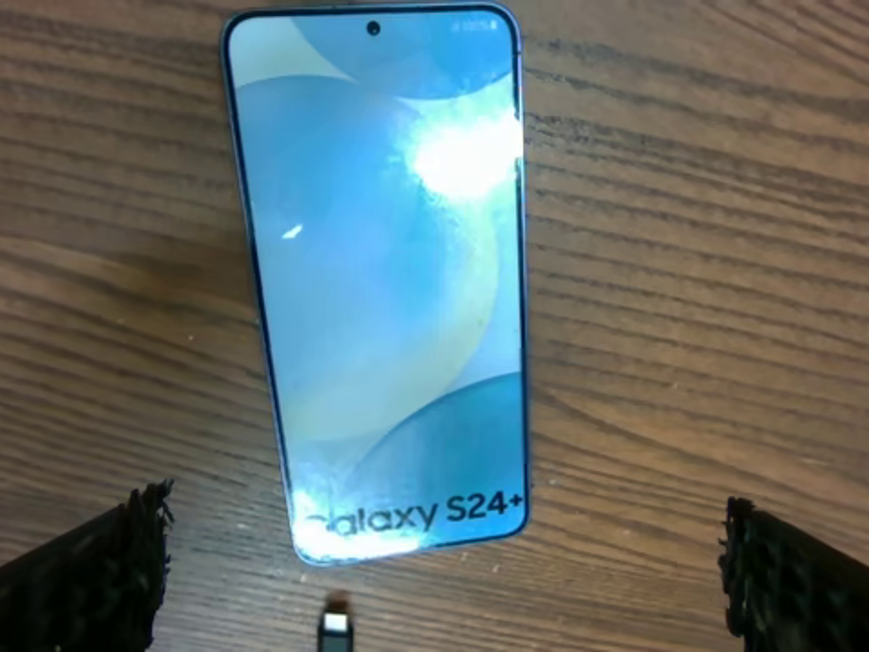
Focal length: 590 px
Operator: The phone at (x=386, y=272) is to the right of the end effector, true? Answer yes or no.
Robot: no
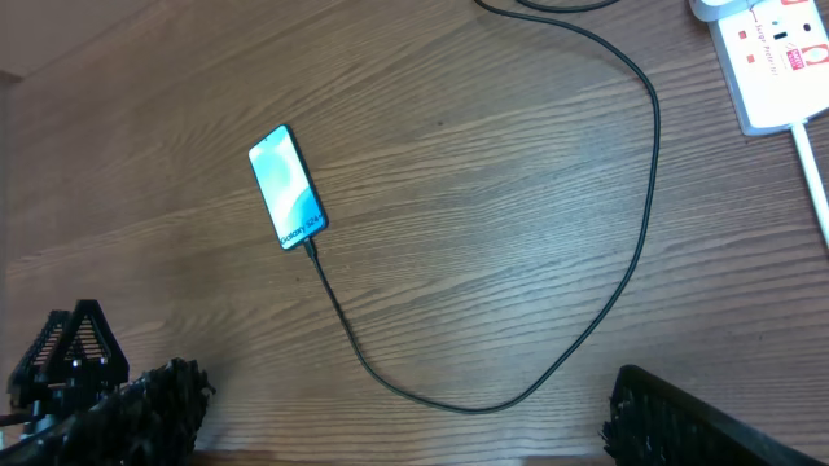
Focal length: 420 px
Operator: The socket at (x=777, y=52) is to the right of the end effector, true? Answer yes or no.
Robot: yes
